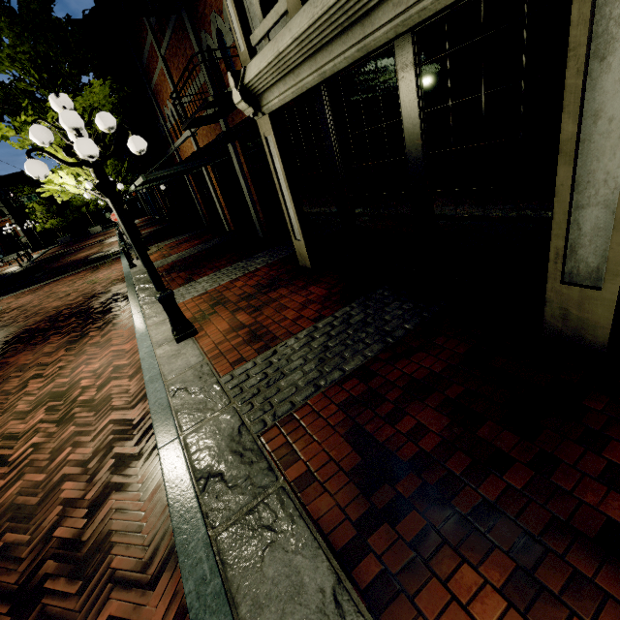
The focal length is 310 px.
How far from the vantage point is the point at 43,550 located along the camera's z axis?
2.74 meters

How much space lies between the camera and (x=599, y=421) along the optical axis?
231cm

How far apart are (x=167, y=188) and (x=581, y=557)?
26.2 metres

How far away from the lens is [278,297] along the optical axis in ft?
19.5

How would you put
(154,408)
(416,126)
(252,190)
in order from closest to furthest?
(416,126)
(154,408)
(252,190)

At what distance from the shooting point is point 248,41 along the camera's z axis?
5.14 meters

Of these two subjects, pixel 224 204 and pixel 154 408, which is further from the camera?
pixel 224 204

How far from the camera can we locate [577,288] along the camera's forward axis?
2758 millimetres

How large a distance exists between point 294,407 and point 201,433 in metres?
1.03

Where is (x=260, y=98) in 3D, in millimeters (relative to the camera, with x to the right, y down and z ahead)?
(-867, -3678, 5387)

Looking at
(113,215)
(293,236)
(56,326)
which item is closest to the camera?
(293,236)

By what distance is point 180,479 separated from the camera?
282 cm

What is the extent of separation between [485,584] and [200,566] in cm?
180

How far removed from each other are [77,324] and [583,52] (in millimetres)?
10432

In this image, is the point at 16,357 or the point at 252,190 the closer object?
the point at 16,357

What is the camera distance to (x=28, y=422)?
465 centimetres

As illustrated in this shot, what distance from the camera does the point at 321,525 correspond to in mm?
2195

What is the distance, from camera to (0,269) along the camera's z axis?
2980cm

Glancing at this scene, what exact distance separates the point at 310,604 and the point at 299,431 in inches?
51.1

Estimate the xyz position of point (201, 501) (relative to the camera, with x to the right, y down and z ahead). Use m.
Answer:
(-0.90, 1.59, 2.58)

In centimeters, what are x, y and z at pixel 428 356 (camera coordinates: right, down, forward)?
(131, 51, 342)

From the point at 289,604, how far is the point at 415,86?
446cm
